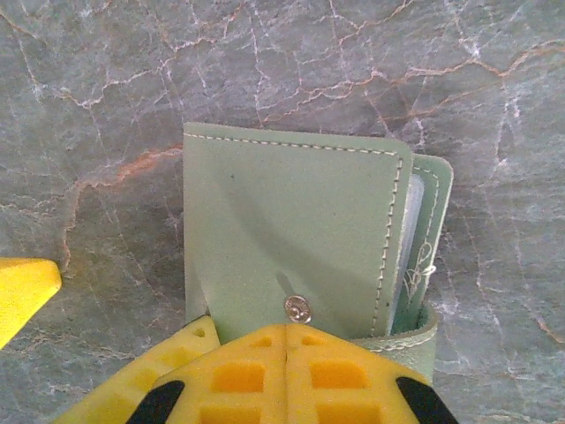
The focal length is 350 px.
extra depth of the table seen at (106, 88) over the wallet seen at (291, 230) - 0.03 m
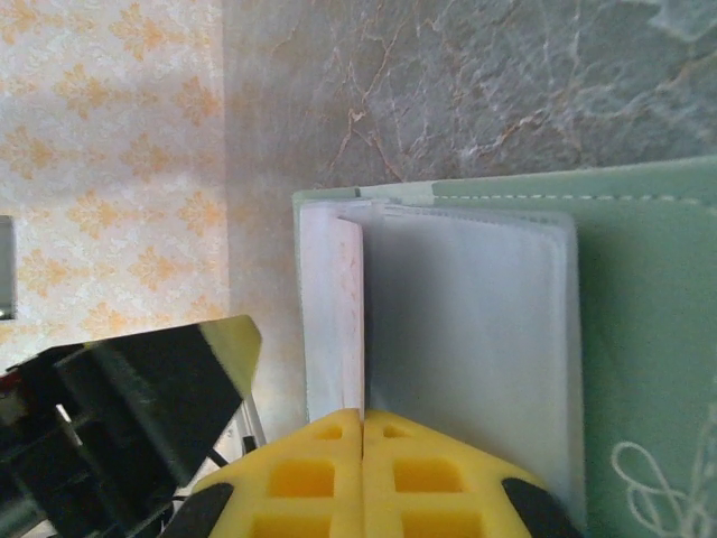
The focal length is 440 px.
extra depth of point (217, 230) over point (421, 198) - 0.49 m
